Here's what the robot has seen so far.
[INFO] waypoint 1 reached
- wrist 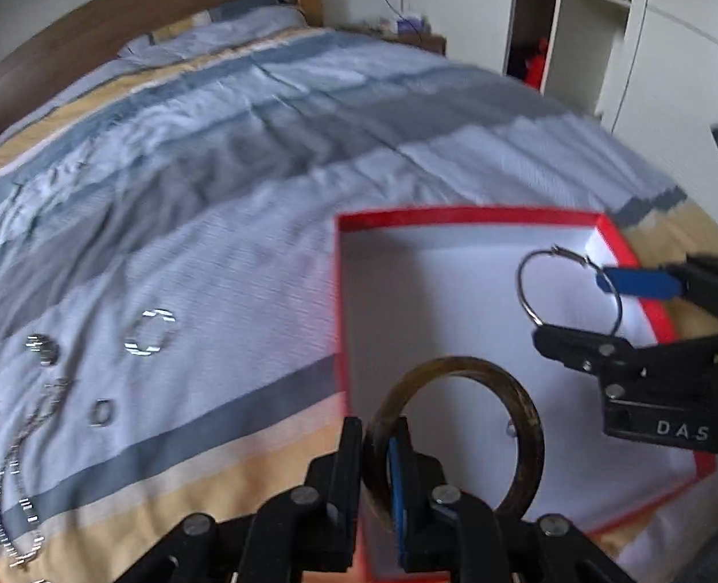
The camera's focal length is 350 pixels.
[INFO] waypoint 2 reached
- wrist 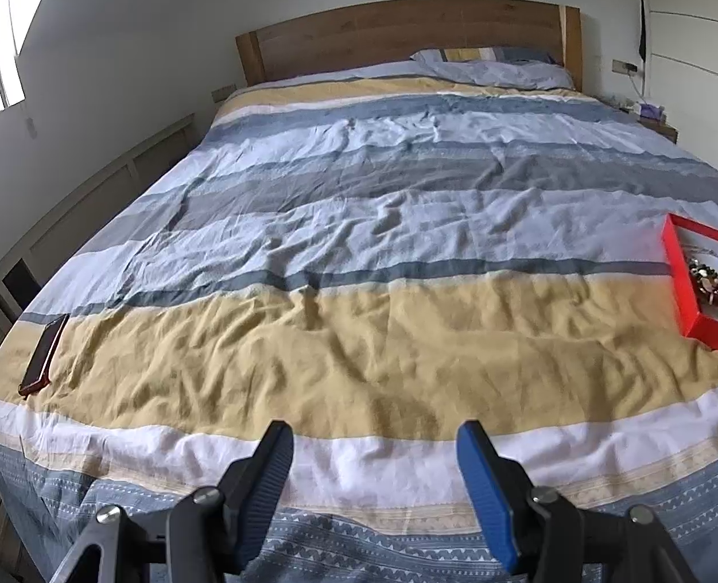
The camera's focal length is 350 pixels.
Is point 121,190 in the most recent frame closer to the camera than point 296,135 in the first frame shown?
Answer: No
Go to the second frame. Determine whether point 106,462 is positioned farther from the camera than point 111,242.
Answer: No
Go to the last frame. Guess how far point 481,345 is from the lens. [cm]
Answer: 26.6 cm
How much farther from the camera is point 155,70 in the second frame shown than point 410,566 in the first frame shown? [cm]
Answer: 138.3 cm
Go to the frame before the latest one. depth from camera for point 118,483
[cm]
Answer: 15.0 cm
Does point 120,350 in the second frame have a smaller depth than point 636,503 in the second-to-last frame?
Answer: No
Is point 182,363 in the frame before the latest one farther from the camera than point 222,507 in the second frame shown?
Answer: Yes
